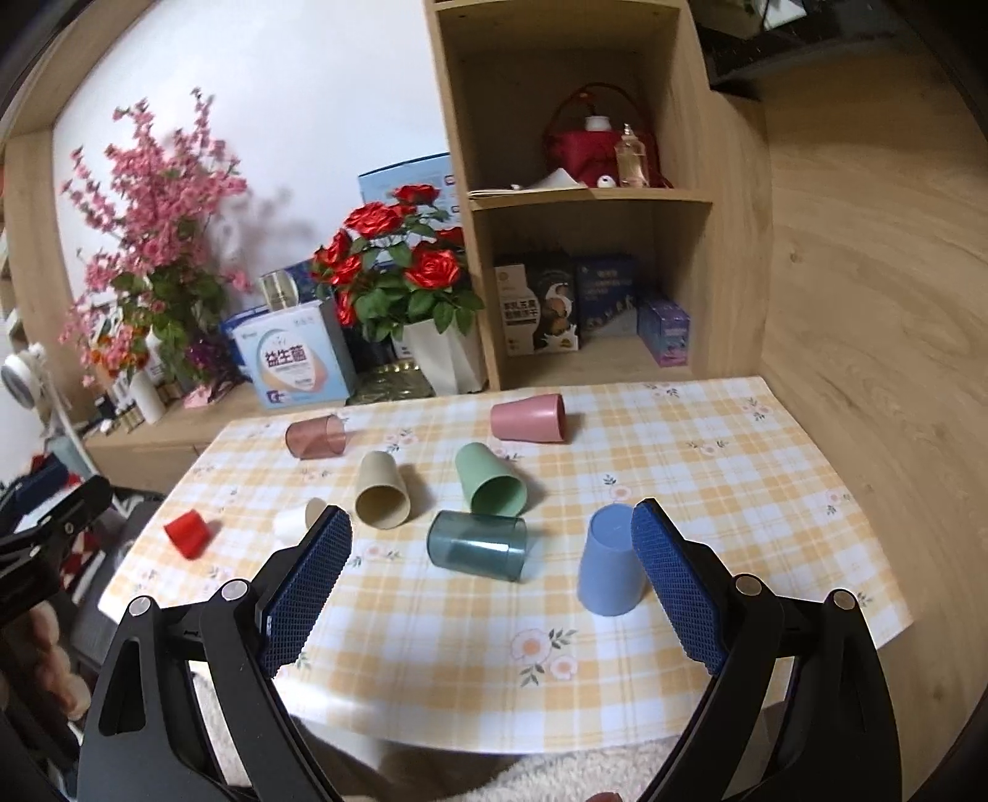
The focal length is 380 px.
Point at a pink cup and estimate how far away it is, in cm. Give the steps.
Location: (530, 418)
Edge pixels: (527, 398), (528, 442)
Size in pixels = √((528 - 527)² + (442 - 398)²) = 44 px
True size ≈ 6.6 cm
Distance from the camera = focal length · true size / size in pixels = 380 · 6.6 / 44 = 57.0 cm
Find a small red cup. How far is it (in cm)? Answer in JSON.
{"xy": [188, 532], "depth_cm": 43.4}
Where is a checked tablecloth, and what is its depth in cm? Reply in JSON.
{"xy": [711, 457], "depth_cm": 48.0}
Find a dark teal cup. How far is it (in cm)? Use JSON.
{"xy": [479, 546], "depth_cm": 35.9}
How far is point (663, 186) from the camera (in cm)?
61.3
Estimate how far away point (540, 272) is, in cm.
78.8
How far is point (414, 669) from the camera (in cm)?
30.2
